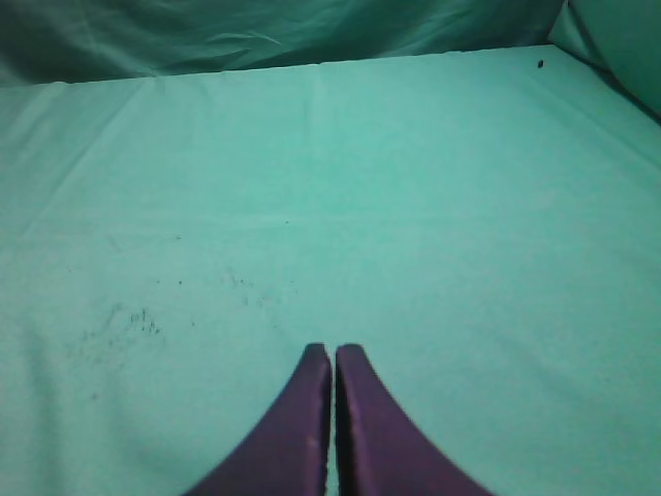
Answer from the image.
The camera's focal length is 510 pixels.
the spot at <485, 395> depth (cm): 25.7
lens-to-spot at <71, 53> distance (cm): 71.3
sensor-to-spot at <401, 230> distance (cm): 37.0
